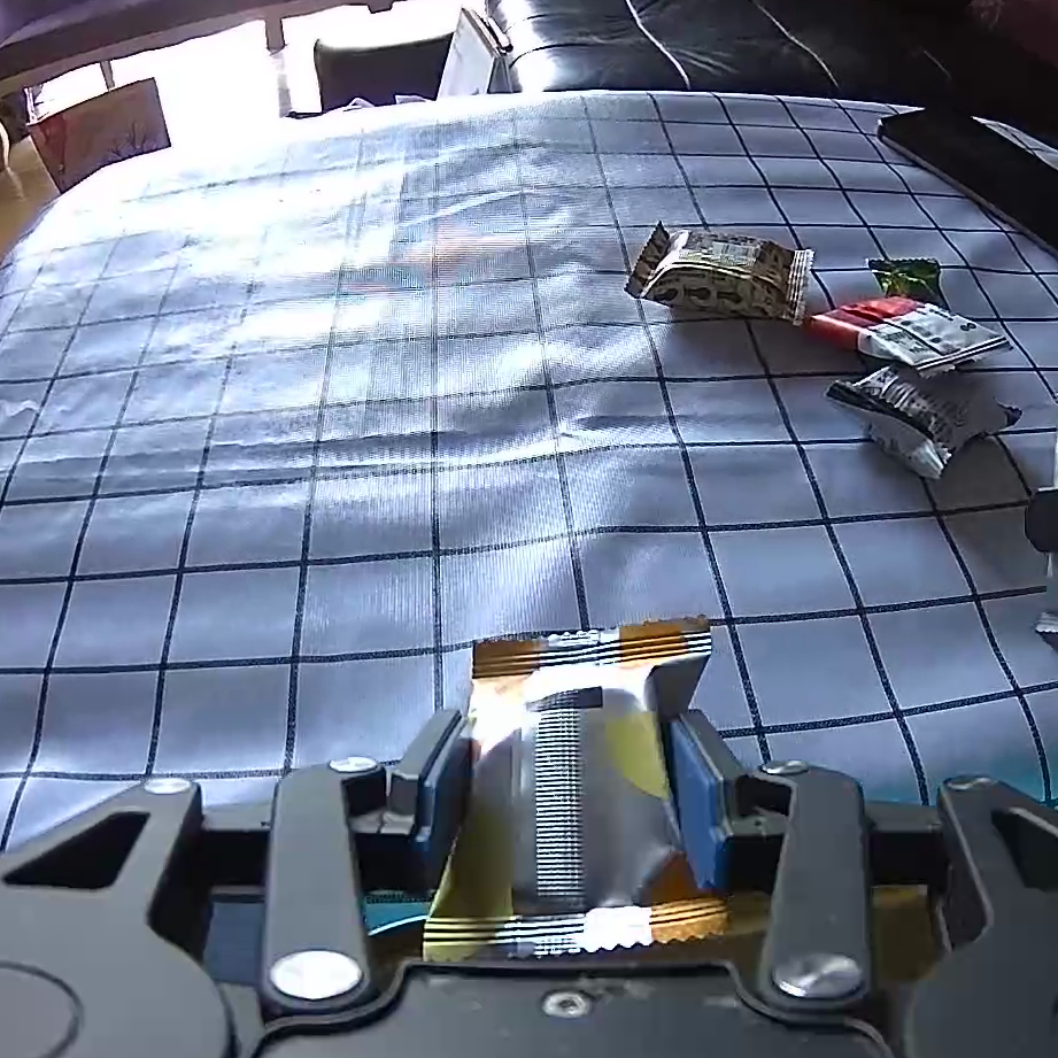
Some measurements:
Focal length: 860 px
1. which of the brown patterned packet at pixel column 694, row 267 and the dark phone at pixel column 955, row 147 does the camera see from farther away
dark phone
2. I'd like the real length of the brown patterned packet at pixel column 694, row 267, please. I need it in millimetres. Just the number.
70
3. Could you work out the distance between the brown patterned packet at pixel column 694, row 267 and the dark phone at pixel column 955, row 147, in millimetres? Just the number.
235
